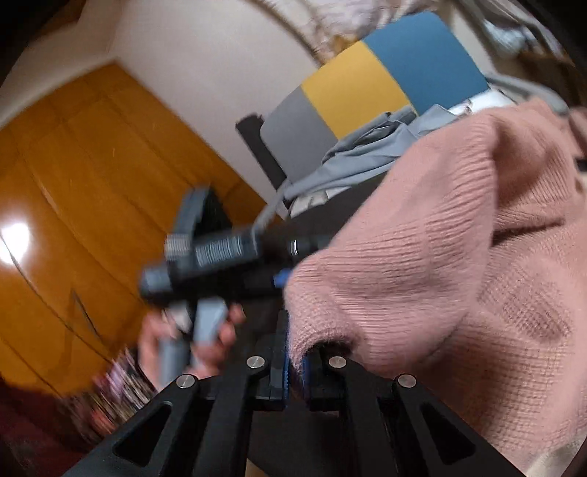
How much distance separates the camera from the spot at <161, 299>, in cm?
approximately 16.5 cm
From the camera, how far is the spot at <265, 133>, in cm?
approximately 112.6 cm
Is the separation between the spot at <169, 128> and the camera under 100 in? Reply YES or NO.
YES
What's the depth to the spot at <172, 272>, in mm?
approximately 159 mm
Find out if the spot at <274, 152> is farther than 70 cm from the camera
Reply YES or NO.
YES
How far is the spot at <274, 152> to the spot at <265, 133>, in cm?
approximately 12.3 cm
